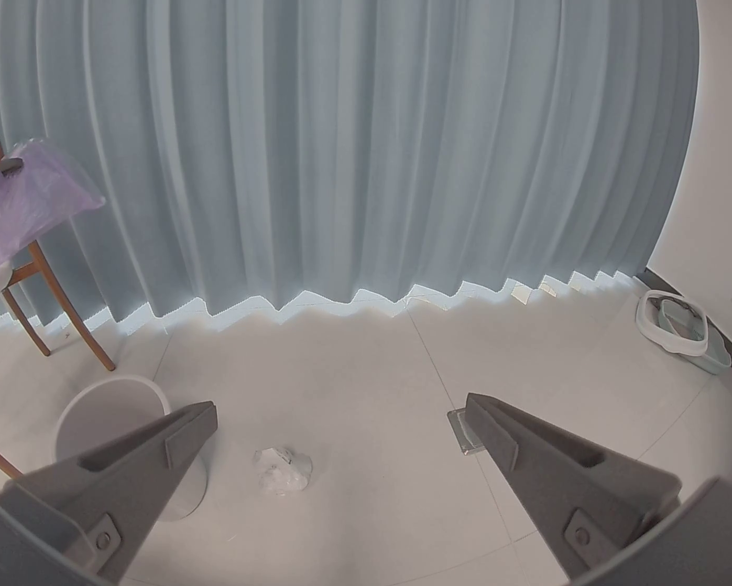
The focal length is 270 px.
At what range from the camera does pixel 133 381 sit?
1.187 ft

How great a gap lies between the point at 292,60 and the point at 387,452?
926mm

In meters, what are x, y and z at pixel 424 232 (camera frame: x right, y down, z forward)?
(0.188, -0.189, 0.845)

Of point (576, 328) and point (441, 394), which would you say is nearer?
point (441, 394)

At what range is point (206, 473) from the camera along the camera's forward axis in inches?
18.07

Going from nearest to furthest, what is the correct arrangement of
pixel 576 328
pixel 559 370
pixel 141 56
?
1. pixel 141 56
2. pixel 559 370
3. pixel 576 328

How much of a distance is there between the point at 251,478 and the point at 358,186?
73.1 cm

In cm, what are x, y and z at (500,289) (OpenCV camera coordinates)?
(51.3, -0.9, 98.9)

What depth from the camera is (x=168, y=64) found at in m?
0.379

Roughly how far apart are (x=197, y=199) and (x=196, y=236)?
0.323ft

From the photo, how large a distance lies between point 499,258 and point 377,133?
598mm

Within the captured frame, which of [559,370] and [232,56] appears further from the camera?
[559,370]

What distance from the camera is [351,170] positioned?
0.642 meters

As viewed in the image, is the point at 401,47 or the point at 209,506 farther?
the point at 401,47

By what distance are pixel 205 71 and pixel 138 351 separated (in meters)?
0.825

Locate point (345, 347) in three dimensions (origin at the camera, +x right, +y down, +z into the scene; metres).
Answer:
(-0.060, 0.159, 0.794)

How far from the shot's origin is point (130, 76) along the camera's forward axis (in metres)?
0.399

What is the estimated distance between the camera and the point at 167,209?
656mm

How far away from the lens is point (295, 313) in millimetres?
898

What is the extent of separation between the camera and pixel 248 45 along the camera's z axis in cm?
43.0

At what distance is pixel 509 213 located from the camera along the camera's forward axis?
2.677 ft

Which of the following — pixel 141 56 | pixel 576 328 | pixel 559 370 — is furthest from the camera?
pixel 576 328

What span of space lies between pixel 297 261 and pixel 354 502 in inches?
26.36
